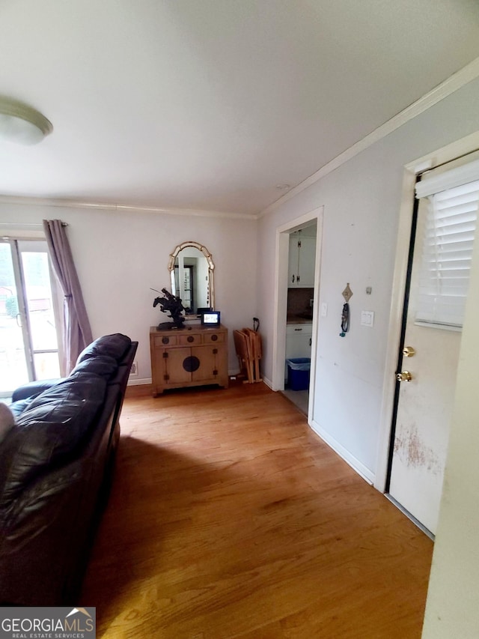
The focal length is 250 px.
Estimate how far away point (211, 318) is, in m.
3.598
